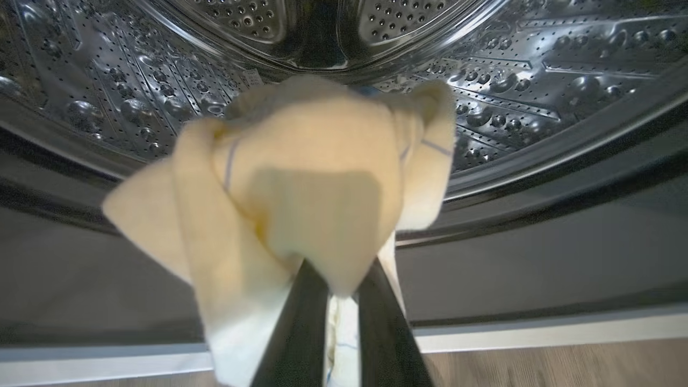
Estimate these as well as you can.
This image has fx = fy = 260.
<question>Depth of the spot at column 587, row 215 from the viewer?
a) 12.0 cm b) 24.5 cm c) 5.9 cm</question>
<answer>a)</answer>
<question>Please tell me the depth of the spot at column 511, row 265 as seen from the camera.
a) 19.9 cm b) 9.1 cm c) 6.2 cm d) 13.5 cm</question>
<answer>d)</answer>
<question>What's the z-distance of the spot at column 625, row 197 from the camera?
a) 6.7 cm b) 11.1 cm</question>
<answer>b)</answer>
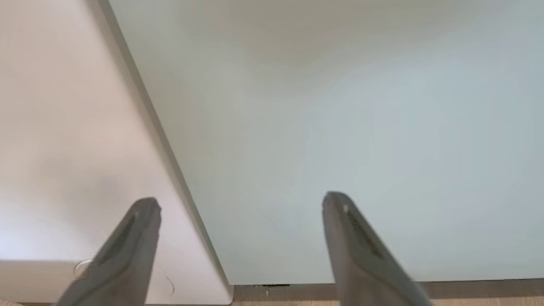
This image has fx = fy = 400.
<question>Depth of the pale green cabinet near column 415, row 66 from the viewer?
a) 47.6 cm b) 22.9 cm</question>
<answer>b)</answer>
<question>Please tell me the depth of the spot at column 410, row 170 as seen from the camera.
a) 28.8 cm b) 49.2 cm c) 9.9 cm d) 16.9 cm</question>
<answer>a)</answer>
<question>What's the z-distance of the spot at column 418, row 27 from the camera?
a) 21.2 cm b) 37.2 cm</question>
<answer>a)</answer>
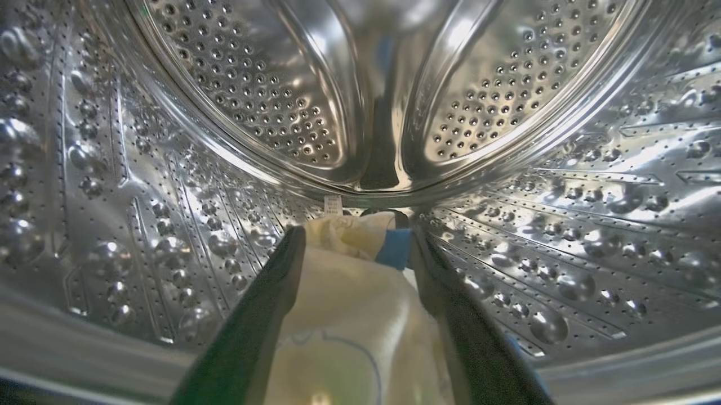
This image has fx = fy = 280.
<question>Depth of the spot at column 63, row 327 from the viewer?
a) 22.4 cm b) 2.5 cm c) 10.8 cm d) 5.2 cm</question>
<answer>c)</answer>
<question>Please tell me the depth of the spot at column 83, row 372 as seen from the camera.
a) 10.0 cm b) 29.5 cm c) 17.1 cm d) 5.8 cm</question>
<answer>a)</answer>
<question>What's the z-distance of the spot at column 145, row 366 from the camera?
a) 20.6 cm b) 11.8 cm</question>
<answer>b)</answer>
